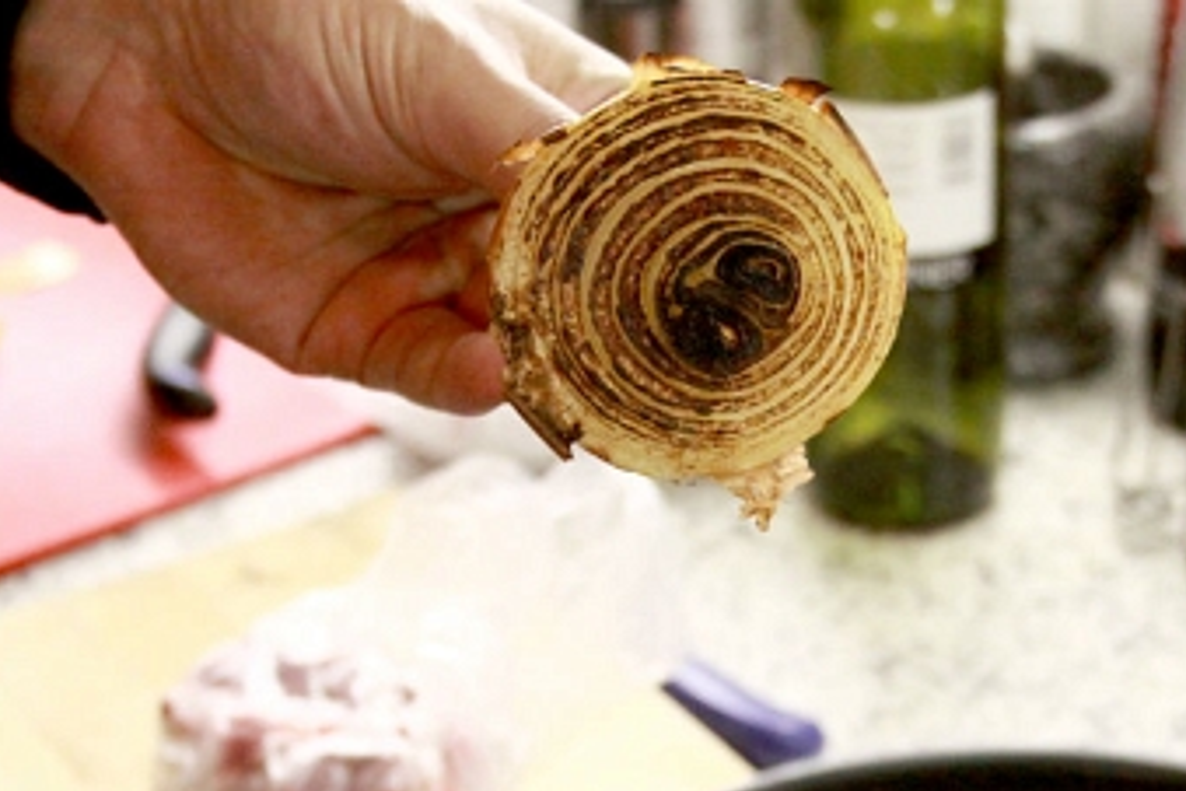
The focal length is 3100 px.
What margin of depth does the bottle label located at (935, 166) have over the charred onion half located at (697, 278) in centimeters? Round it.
41 centimetres

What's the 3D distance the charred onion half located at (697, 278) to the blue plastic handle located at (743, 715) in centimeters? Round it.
38 centimetres

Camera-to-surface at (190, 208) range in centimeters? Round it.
97 centimetres

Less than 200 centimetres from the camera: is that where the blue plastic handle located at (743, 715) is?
yes

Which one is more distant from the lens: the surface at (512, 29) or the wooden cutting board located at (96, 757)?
the wooden cutting board located at (96, 757)

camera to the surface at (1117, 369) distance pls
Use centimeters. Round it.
132 centimetres

